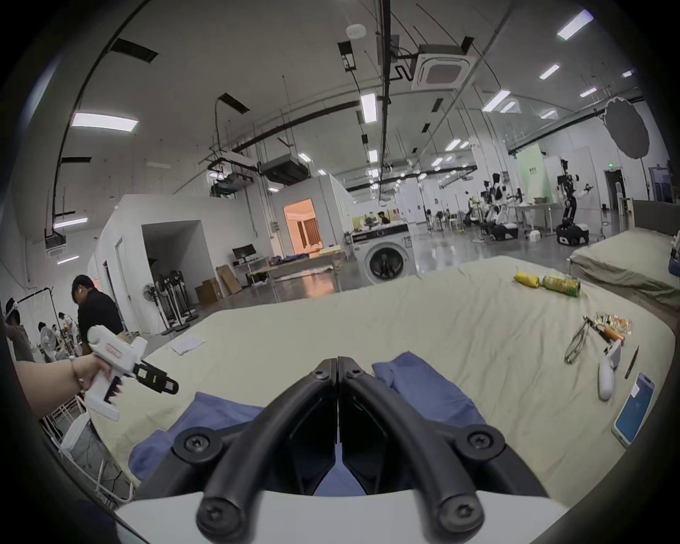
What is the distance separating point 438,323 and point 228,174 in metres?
7.10

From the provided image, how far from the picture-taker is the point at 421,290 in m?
0.82

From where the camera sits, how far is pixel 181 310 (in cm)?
404.8

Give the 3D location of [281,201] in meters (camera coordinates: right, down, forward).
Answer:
(-2.164, -2.630, 6.948)

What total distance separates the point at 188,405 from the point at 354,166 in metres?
9.32

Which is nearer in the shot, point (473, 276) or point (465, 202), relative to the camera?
point (473, 276)

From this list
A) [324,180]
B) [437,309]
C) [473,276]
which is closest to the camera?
[437,309]

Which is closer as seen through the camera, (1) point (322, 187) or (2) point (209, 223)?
(2) point (209, 223)

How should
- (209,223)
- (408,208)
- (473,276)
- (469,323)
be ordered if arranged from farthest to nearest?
(408,208) → (209,223) → (473,276) → (469,323)

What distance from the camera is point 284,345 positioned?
2.127 feet

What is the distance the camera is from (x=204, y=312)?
3.91 metres

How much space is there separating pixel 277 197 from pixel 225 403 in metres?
7.52

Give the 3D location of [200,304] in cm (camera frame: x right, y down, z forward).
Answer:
(-415.3, 93.7, 502.0)

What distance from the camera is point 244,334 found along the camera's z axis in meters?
0.81

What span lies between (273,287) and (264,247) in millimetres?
4858

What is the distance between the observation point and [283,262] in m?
2.07

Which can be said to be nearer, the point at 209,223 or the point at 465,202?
the point at 209,223

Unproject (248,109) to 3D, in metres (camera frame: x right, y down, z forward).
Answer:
(-2.719, -4.832, 4.253)

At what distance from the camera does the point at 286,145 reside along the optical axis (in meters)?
7.14

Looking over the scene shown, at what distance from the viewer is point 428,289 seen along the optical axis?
814 millimetres

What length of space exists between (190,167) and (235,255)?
15.408 feet

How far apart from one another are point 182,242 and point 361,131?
7.98 metres

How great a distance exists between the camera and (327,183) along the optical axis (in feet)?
21.79
